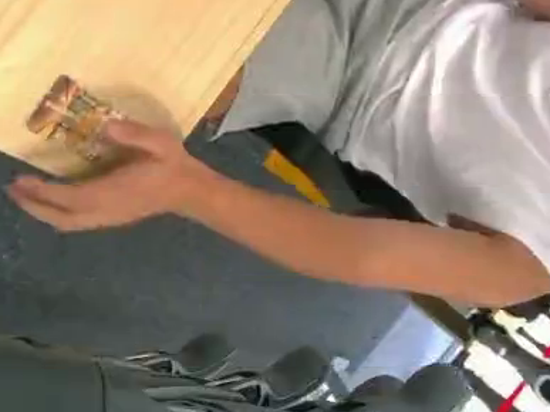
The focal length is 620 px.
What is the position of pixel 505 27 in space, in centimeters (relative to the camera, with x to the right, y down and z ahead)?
(29.2, -22.6, 78.4)

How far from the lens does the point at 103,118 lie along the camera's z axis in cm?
54.1

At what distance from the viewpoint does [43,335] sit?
180.8cm

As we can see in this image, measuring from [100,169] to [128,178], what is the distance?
3.3 cm

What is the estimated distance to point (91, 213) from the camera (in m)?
0.574

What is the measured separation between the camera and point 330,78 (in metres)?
0.893

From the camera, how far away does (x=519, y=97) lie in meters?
0.754

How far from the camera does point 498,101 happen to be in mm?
771

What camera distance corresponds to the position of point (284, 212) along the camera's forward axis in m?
0.647

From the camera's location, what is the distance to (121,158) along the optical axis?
589 mm

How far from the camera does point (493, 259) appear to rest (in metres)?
0.731

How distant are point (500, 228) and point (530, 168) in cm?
8.2

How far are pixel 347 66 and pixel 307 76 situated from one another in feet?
0.207

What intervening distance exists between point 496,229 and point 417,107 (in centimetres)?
19.7

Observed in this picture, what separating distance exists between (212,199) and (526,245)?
404 millimetres

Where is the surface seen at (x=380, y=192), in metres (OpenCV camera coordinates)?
(0.186, -0.023, 1.087)

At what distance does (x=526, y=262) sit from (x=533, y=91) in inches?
8.17

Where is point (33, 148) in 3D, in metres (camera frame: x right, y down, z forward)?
(-0.204, -0.048, 0.525)
